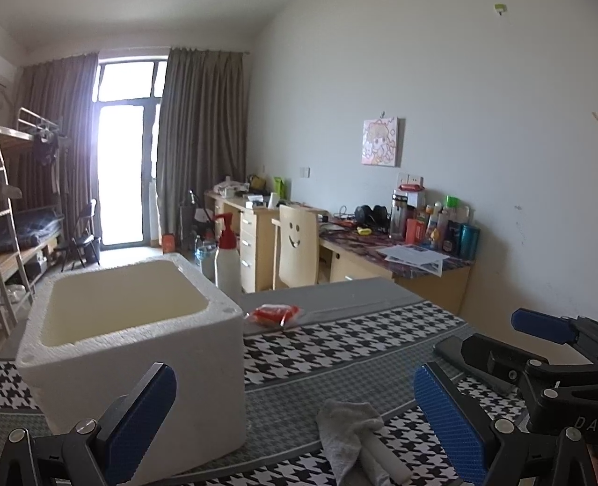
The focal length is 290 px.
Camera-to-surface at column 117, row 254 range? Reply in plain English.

Roughly 310.5 centimeters.

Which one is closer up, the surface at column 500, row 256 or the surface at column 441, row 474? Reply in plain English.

The surface at column 441, row 474, it seems.

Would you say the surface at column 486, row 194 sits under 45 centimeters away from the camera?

no

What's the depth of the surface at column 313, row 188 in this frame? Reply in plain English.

I'd say 234.6 centimeters.

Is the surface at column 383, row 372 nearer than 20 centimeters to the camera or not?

no

